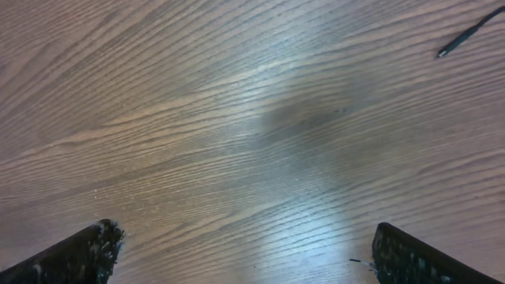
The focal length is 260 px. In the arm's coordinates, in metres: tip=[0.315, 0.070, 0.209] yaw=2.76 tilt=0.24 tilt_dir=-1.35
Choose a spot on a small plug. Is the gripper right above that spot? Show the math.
Small plug: pixel (460, 39)
Spot straight below the gripper: (276, 128)
Offset right in the image: about 0.180 m
Offset up in the image: about 0.096 m
Image right, in the arm's axes = (cos(yaw), sin(yaw)) = (cos(2.76), sin(2.76)) = (-0.928, 0.372)
Image up, in the arm's axes = (-sin(yaw), cos(yaw)) = (-0.372, -0.928)
Move = offset right * image right + offset up * image up = 0.180 * (-0.928, 0.372) + 0.096 * (-0.372, -0.928) = (-0.203, -0.022) m
New position = tip + move = (0.315, 0.070) + (-0.203, -0.022) = (0.112, 0.048) m
Distance to move = sqrt((-0.203)^2 + (-0.022)^2) = 0.204 m
Lined up (within 0.02 m)? 0.204 >= 0.02, so no
